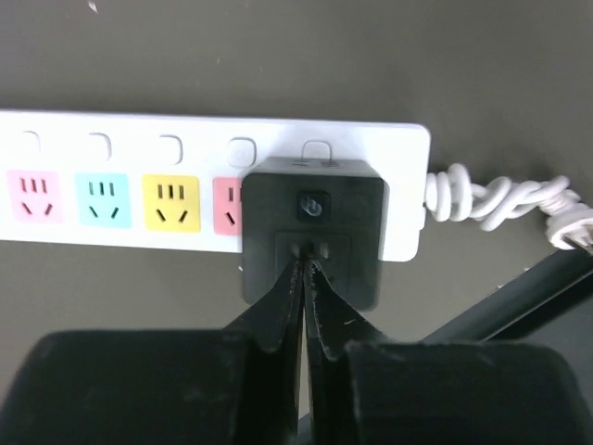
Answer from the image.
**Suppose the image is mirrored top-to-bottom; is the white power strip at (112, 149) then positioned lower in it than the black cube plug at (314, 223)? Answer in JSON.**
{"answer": "yes"}

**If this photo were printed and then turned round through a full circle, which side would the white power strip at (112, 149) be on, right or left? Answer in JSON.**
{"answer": "left"}

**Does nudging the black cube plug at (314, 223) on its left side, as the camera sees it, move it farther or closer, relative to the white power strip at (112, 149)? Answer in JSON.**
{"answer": "farther"}

